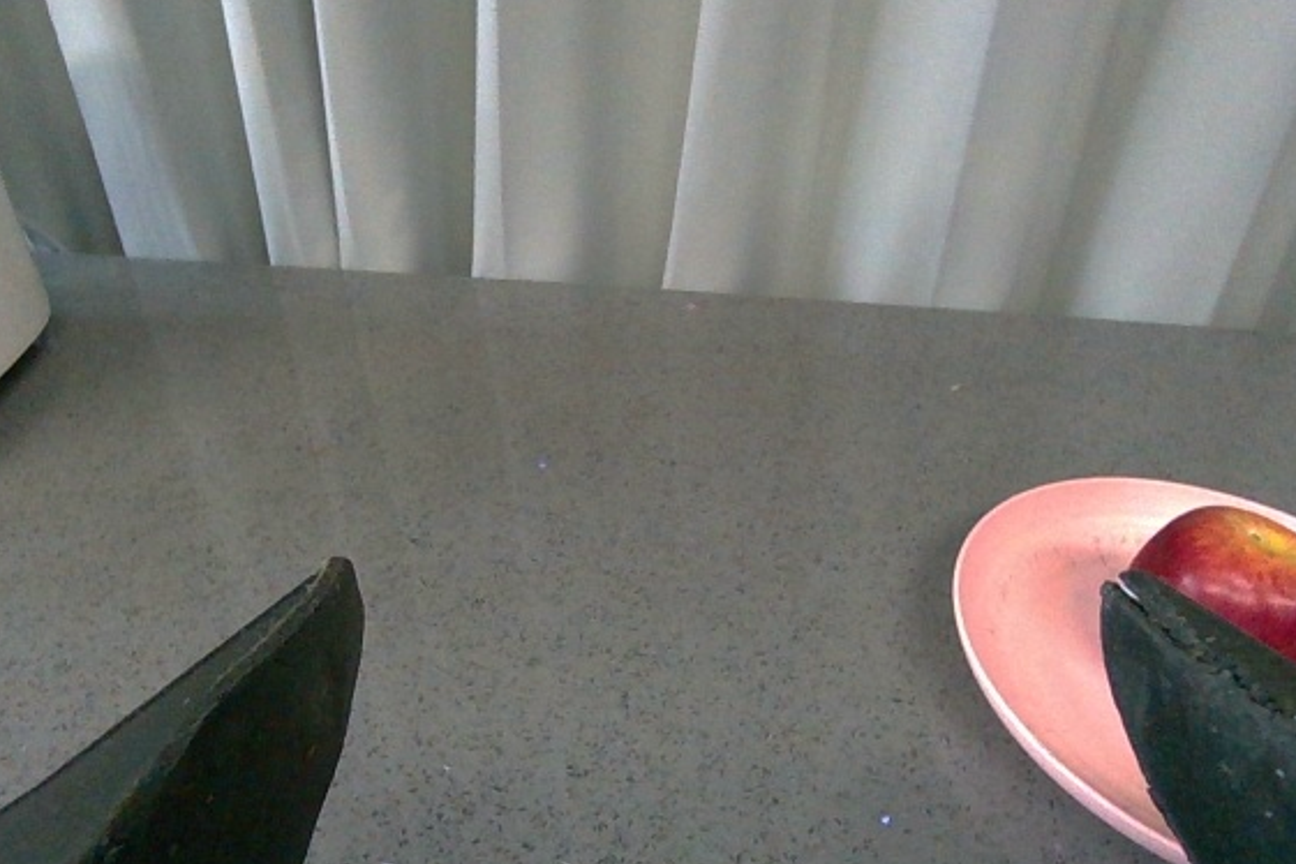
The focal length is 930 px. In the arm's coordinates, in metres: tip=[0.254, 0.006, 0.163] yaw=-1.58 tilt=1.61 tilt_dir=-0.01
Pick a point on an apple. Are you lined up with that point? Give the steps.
Apple: pixel (1244, 564)
Spot straight below the gripper: below the image
Gap right in the image ≈ 0.231 m
Gap up in the image ≈ 0.205 m
Image right, in the arm's axes = (cos(yaw), sin(yaw)) = (cos(-1.58), sin(-1.58)) = (-0.009, -1.000)
Image up, in the arm's axes = (-sin(yaw), cos(yaw)) = (1.000, -0.009)
Move = gap right × image right + gap up × image up = 0.231 × (-0.009, -1.000) + 0.205 × (1.000, -0.009) = (0.203, -0.233) m
Target = tip + move = (0.254, 0.006) + (0.203, -0.233) = (0.457, -0.227) m
Distance to move = √(0.203² + (-0.233)²) = 0.309 m
Lined up (within 0.02 m)? 0.309 ≥ 0.02, so no
